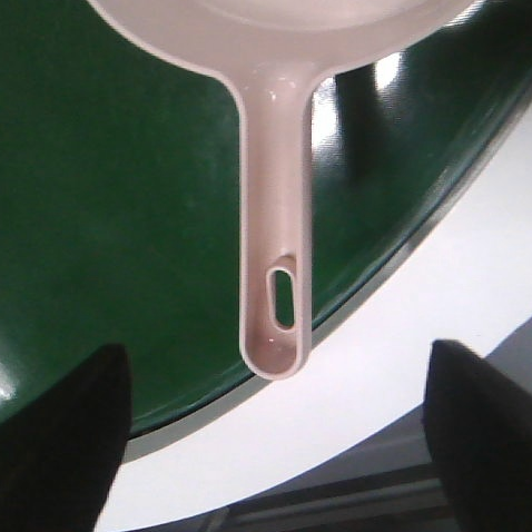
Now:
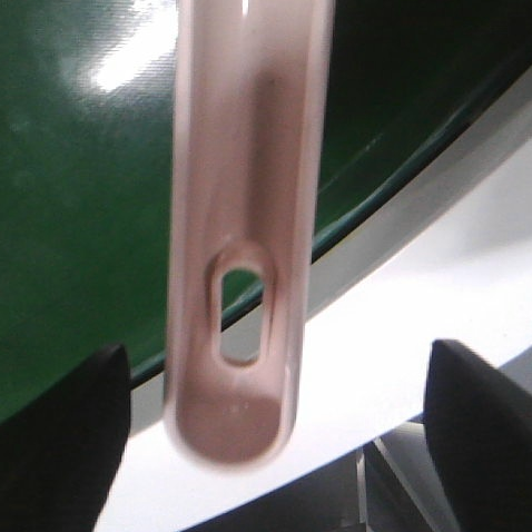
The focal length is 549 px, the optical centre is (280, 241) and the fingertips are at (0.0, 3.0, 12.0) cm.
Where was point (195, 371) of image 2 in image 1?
[260, 327]
